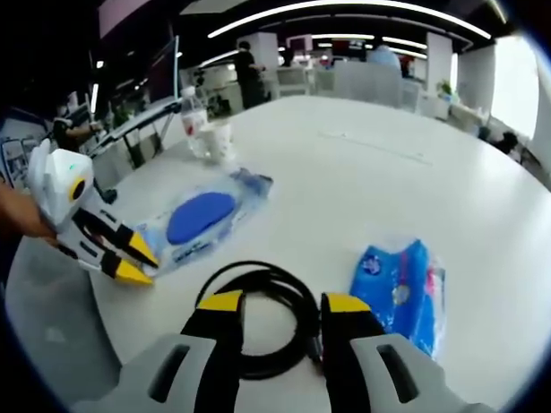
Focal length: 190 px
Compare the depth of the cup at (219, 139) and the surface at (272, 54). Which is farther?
surface at (272, 54)

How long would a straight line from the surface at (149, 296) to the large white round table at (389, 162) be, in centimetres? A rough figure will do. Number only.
45

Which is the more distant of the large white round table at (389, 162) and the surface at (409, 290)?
large white round table at (389, 162)

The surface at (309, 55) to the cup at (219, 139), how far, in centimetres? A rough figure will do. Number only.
337

